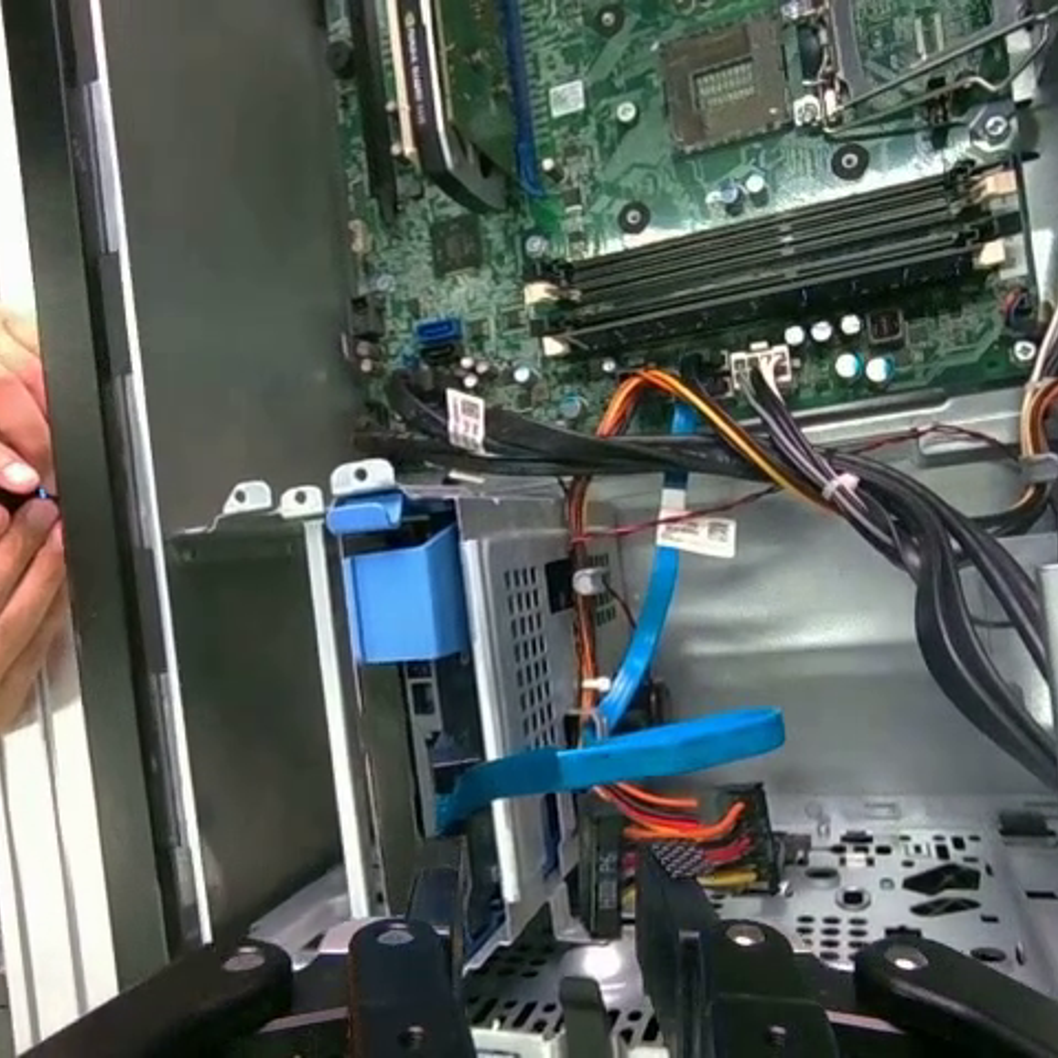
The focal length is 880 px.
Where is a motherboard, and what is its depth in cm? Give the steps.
Position in the image: (598, 188)
Edges: (351, 214), (1021, 214)
Size in pixels = 1021 - 351 = 670 px
Physical size ≈ 24.7 cm
Depth = focal length × physical size / size in pixels = 880 × 24.7 / 670 = 32.4 cm
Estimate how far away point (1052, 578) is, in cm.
15.1
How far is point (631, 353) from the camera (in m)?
0.319
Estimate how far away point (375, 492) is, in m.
0.210
